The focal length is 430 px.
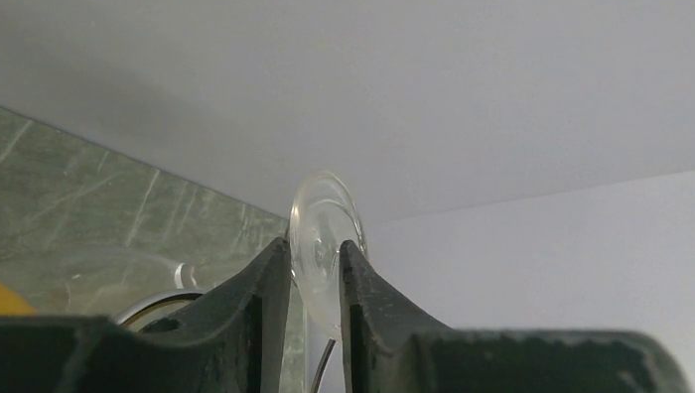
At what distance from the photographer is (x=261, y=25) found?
32.1cm

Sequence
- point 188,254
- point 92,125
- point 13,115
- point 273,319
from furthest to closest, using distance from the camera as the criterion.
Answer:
point 188,254 > point 92,125 > point 13,115 > point 273,319

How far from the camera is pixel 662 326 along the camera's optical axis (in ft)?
1.809

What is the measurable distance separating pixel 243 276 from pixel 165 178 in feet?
1.555

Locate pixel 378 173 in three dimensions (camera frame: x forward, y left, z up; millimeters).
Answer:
(581, -41, 31)

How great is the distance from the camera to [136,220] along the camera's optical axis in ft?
1.585

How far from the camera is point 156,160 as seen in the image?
1.673 feet

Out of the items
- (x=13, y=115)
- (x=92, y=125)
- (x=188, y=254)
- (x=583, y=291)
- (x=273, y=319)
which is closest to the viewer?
(x=273, y=319)

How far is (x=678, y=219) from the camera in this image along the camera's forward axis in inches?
22.63

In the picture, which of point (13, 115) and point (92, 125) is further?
point (92, 125)

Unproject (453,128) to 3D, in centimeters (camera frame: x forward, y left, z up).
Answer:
(47.6, -11.6, 7.5)

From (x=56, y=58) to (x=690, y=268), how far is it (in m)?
0.736

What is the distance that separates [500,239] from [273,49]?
0.484 metres

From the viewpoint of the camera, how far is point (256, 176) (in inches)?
22.69

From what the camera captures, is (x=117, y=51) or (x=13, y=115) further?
(x=13, y=115)

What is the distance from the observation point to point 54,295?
390 mm

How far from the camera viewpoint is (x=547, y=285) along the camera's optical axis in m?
0.626

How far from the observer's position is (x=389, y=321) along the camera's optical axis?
0.267 ft

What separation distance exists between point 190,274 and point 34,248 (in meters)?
0.186

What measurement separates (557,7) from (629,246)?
41.4cm

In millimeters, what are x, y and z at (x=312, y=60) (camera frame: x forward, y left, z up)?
(360, 30, 115)

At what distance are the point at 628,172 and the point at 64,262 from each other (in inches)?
27.17

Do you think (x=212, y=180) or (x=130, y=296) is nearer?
(x=130, y=296)
